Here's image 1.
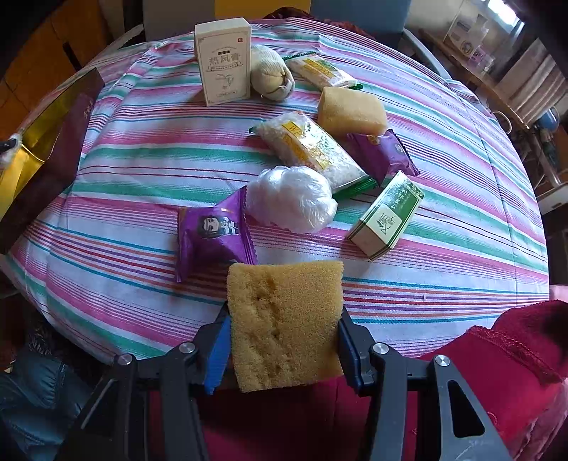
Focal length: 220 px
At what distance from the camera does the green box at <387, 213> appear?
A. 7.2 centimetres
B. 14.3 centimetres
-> B
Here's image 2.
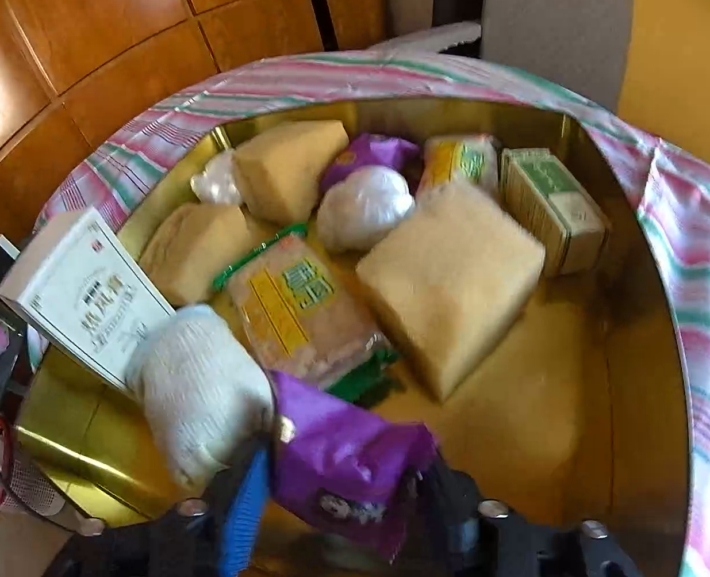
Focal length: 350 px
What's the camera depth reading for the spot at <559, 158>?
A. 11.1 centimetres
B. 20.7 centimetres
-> B
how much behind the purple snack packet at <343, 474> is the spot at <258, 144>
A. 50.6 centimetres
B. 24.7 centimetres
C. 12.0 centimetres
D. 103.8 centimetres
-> C
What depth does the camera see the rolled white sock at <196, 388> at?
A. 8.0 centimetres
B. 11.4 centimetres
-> B
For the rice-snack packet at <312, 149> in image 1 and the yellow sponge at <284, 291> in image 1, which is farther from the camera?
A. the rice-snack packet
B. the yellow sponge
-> A
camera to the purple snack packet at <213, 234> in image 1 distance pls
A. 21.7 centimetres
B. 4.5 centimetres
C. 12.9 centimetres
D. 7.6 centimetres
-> C
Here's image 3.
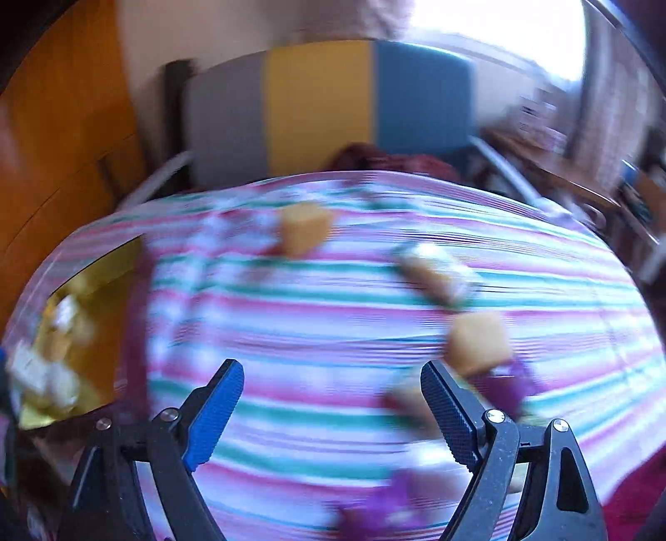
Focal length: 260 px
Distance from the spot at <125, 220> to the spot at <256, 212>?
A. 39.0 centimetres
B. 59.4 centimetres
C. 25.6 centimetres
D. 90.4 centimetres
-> A
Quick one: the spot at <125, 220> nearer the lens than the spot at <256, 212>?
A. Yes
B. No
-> B
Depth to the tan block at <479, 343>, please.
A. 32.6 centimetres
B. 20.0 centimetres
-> B
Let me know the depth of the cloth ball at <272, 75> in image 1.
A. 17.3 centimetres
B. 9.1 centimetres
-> A
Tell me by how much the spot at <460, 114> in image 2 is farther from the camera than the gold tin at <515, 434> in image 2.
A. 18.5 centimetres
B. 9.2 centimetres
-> B
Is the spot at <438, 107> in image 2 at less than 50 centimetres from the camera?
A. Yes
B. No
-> A
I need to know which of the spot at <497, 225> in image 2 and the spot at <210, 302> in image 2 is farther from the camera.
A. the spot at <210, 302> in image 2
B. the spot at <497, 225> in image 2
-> A
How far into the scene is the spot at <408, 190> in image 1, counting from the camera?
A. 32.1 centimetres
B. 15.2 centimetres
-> B
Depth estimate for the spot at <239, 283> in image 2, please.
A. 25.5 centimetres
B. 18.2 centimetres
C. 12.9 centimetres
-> B
